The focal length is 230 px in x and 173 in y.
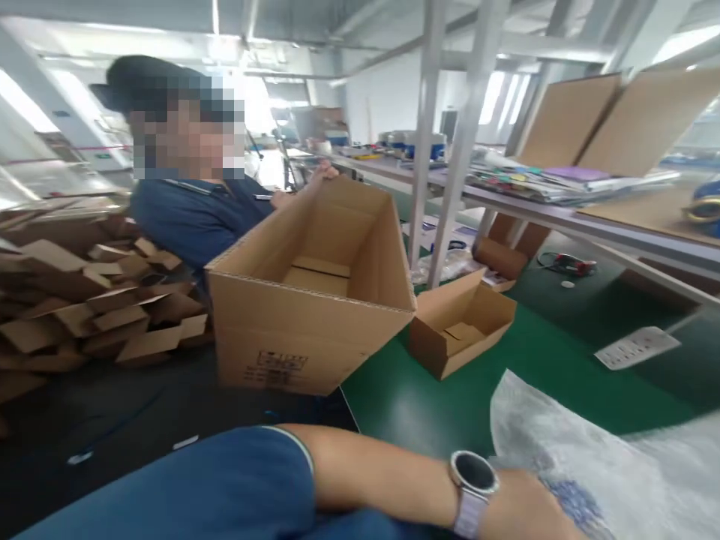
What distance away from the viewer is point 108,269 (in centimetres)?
200.1

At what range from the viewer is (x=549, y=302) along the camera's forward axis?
77.0 centimetres

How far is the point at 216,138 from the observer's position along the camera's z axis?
1.097 m

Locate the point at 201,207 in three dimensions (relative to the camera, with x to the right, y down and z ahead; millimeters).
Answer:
(-381, -201, 602)

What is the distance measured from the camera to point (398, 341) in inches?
25.19

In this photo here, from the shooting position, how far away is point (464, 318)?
67.4cm

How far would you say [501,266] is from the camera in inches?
31.51

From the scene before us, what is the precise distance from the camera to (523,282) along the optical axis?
89.2cm

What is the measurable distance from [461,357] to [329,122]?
1.910 m

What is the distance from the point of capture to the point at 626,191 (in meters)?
0.357

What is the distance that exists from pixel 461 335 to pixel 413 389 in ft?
0.792

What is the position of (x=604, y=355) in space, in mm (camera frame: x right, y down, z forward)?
(596, 279, 518)

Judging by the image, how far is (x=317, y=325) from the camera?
315 mm

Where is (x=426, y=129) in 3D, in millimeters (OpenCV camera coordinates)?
(155, -430, 536)
